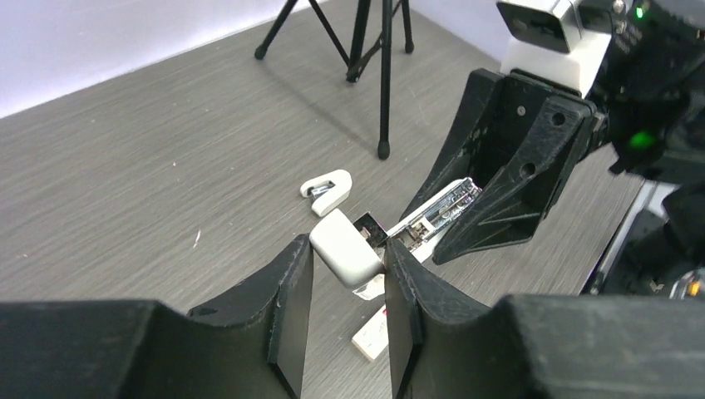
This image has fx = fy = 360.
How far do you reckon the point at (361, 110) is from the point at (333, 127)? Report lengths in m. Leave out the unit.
0.063
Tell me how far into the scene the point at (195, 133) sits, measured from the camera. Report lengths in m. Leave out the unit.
0.517
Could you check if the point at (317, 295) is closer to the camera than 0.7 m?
yes
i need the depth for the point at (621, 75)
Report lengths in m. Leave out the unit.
0.244
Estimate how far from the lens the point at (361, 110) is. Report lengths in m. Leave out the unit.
0.594
